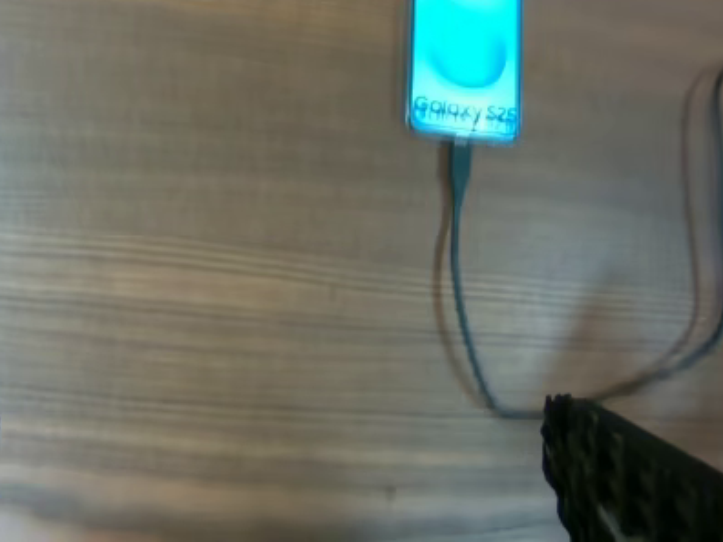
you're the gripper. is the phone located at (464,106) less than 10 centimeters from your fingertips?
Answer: nope
